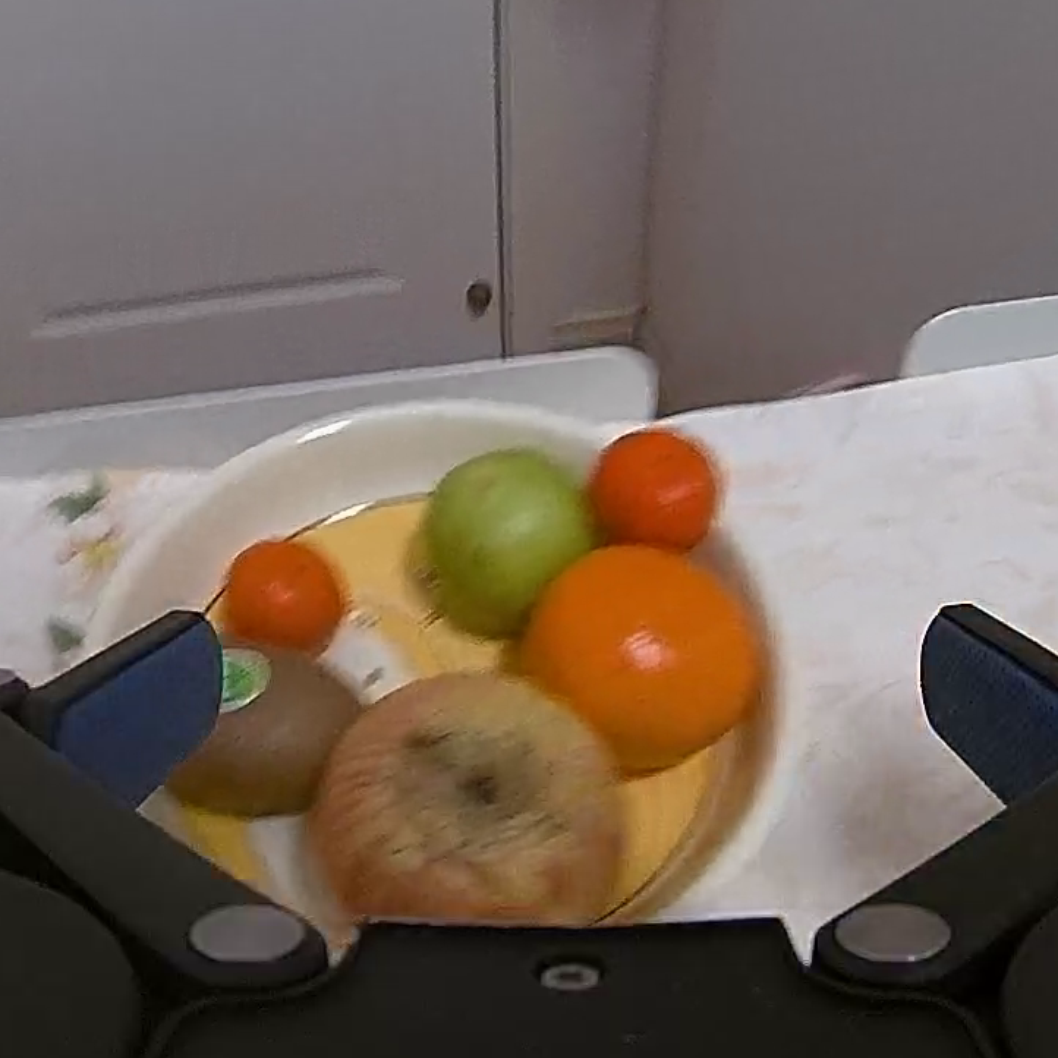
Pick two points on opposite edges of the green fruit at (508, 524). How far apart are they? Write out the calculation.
Real span ≈ 5.3 cm
Endpoints: (438, 603), (559, 467)
Span in the image = sqrt((559 - 438)^2 + (603 - 467)^2) = 182 px
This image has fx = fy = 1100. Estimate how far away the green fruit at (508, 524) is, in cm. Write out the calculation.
Distance from the camera = focal length * real span / span in the image = 1100 * 5.3 / 182 = 32.0 cm
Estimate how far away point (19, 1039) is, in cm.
4.7
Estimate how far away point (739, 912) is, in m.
0.259
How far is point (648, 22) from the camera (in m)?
1.231
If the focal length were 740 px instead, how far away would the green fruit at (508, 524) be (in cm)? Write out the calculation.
Distance from the camera = focal length * real span / span in the image = 740 * 5.3 / 182 = 21.5 cm
